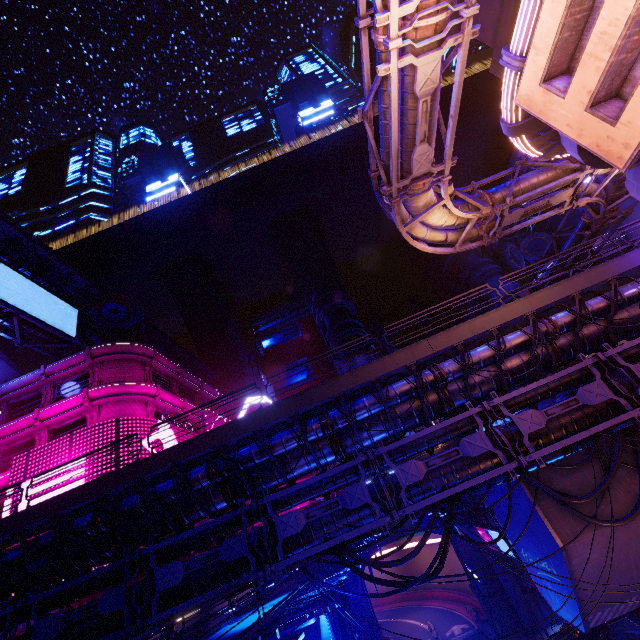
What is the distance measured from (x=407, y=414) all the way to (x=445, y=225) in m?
9.17

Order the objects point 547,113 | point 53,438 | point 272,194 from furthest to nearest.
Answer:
point 272,194 > point 53,438 > point 547,113

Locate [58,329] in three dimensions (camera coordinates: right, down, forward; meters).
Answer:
(-27.48, 1.00, 33.62)

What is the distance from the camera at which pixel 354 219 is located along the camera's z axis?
7206cm

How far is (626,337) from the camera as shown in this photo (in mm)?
13875

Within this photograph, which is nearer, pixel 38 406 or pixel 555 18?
pixel 555 18

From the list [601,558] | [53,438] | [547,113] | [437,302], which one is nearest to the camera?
[547,113]

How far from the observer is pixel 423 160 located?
11539mm

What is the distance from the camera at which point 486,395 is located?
13.7 metres

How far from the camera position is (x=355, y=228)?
74.3 m

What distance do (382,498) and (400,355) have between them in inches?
218

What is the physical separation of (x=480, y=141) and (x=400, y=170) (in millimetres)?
69471

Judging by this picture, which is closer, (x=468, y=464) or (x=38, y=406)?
(x=468, y=464)

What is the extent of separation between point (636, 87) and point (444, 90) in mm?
77324

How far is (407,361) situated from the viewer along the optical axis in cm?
1241

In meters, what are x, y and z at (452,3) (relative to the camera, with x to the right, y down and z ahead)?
(3.54, -8.45, 8.54)

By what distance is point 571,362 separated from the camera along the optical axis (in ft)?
43.6

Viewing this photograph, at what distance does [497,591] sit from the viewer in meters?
35.6

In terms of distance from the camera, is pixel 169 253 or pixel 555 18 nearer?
pixel 555 18

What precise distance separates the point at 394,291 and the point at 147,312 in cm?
5738

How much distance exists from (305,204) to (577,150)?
59.0 metres

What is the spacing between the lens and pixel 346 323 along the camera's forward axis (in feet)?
172

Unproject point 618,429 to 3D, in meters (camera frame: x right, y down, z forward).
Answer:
(11.19, 4.11, 12.00)
